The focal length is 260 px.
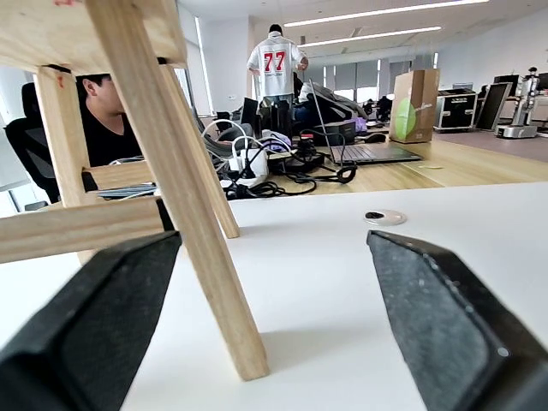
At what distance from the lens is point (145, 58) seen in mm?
115

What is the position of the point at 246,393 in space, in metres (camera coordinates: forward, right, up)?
(0.160, -0.017, -0.106)

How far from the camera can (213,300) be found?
0.151m

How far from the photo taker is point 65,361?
0.050 metres

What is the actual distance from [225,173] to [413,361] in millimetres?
579

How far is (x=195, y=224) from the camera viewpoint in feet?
0.436

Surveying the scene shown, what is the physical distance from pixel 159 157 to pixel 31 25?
11.3 cm

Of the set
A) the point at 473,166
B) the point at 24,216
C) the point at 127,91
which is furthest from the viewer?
the point at 473,166

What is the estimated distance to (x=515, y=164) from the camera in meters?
0.601

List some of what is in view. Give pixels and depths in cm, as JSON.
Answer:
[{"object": "leg", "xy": [201, 232], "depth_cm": 13.4}]

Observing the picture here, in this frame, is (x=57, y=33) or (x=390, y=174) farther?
(x=390, y=174)

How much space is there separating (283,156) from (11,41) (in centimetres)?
63.2

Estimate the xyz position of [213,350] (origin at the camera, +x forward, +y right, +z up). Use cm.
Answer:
(19.0, -4.4, -9.5)

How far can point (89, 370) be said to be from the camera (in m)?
0.055

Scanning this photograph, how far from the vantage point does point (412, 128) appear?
3.429 feet

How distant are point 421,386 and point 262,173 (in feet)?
1.925

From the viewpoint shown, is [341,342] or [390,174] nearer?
[341,342]

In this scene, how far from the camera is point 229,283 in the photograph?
0.496 feet
